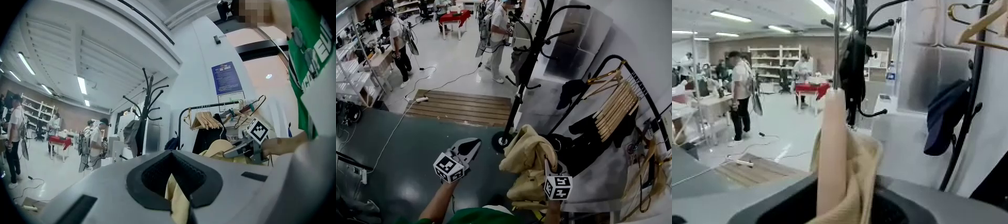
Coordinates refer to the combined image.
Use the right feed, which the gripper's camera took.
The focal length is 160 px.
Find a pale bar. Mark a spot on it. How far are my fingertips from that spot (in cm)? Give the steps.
Where the fingertips would meet: pixel (828, 166), depth ≈ 10.7 cm
Pale bar: pixel (831, 137), depth ≈ 8.6 cm
Ahead = object depth - fingertip depth = 8.6 - 10.7 = -2.1 cm
Right of the fingertips ≈ 0.3 cm
Down from the fingertips ≈ -2.8 cm
Total distance = sqrt(ahead^2 + right^2 + down^2) = sqrt((-2.1)^2 + 0.3^2 + (-2.8)^2) = 3.5 cm
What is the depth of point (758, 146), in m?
2.498
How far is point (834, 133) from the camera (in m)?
0.087
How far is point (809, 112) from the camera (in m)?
4.162
